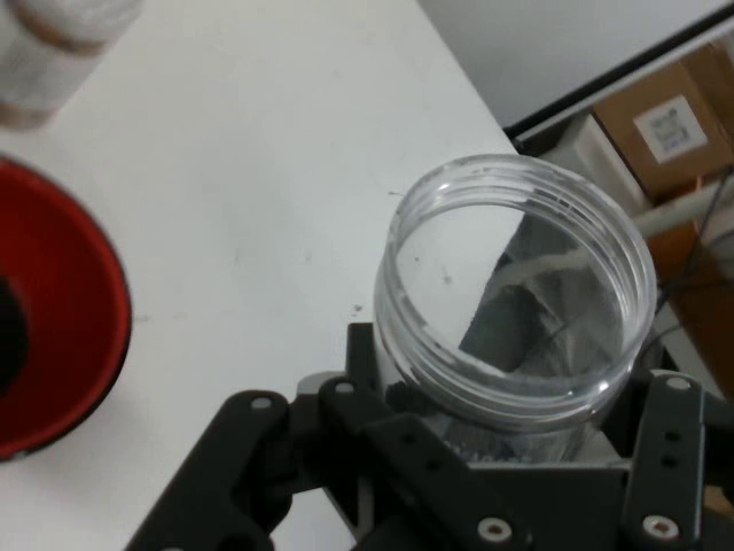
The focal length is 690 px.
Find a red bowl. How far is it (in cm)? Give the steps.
Pixel: (57, 323)
Opposite edges: (65, 193), (65, 434)
Apparent span = 434 - 193 = 241 px
Real span ≈ 12.5 cm
Depth = focal length * real span / apparent span = 690 * 12.5 / 241 = 35.8 cm
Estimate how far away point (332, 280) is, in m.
0.568
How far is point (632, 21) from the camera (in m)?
1.098
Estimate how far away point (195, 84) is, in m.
0.534
